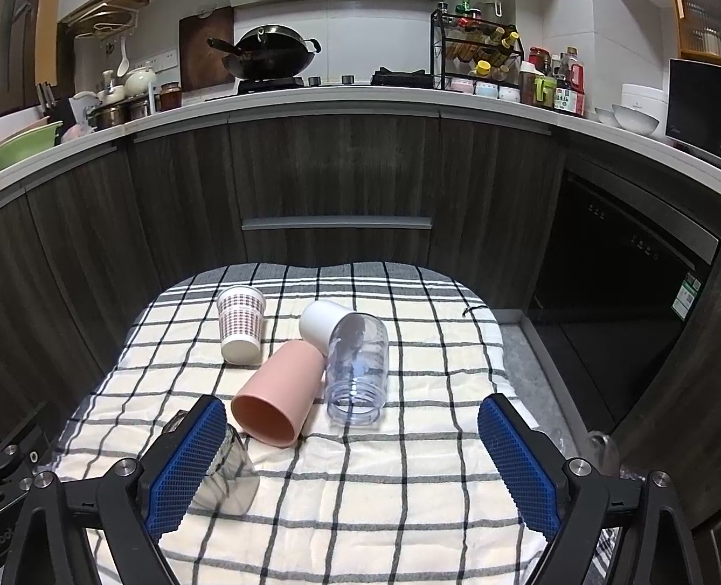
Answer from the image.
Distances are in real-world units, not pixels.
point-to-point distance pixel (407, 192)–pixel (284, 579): 37 in
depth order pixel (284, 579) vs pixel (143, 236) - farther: Pixel (143, 236)
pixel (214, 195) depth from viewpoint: 37 in
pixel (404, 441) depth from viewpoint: 13 in
